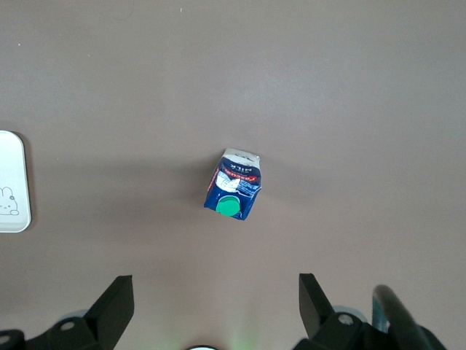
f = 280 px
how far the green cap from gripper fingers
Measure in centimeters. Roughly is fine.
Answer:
25 cm
